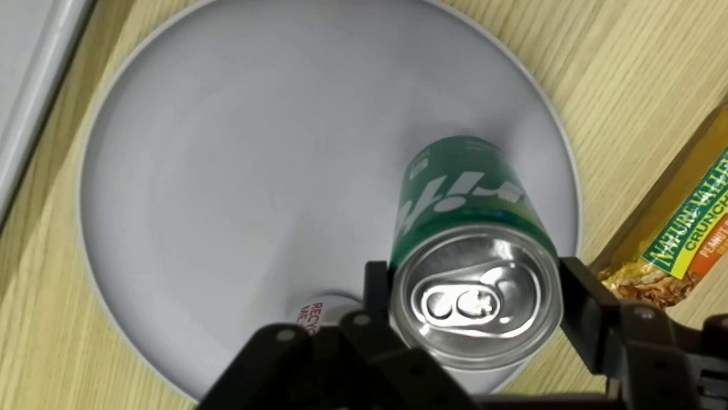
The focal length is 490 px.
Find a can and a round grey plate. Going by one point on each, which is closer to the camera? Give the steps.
Can: at (475, 291), depth ≈ 14.9 cm
Round grey plate: at (279, 101), depth ≈ 24.3 cm
Comparison: 14.9 < 24.3
Closer: can
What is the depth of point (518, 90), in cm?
23.4
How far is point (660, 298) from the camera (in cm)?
26.4
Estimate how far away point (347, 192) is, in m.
0.261
